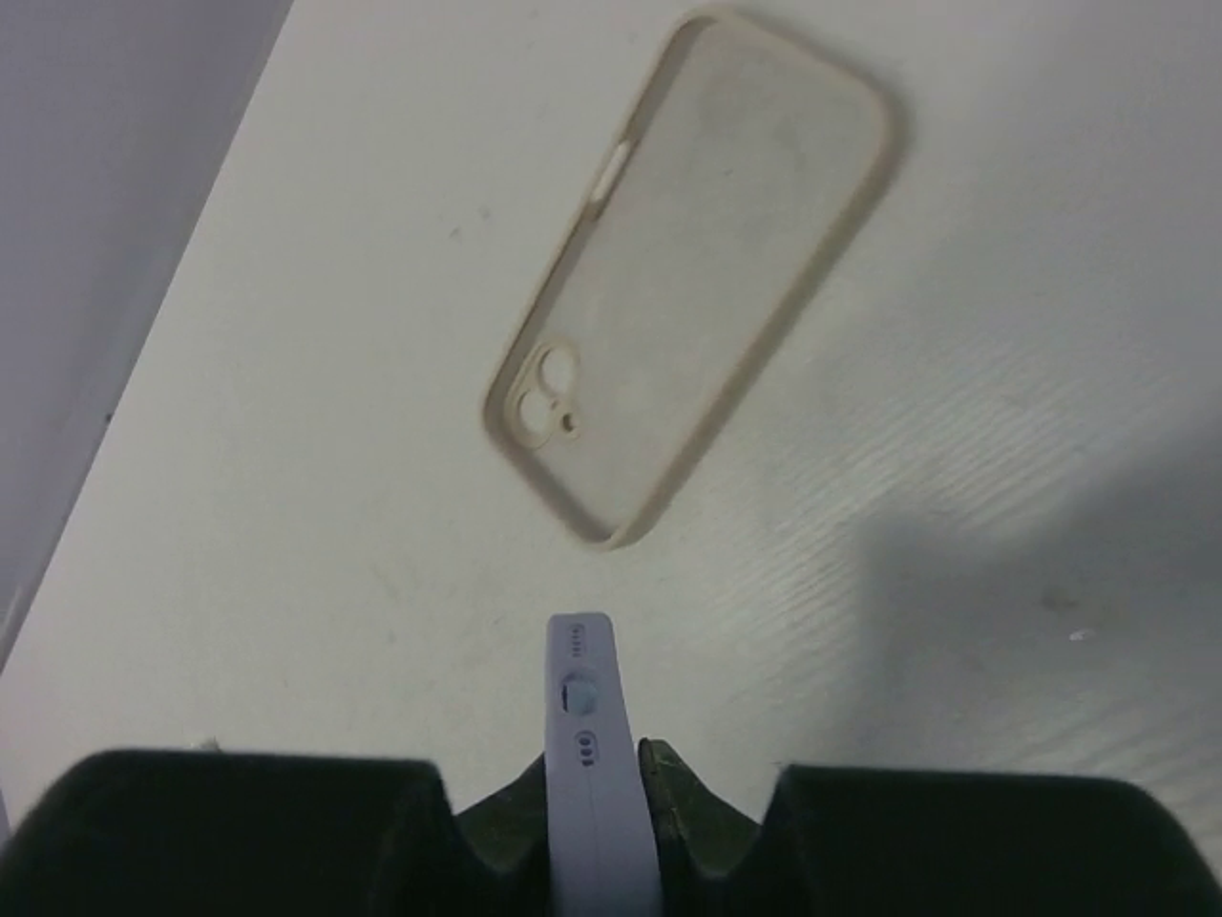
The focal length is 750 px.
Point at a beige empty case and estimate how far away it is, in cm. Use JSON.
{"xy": [697, 268], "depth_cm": 20.0}
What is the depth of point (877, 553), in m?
0.18
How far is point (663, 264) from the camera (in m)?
0.20
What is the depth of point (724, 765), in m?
0.22
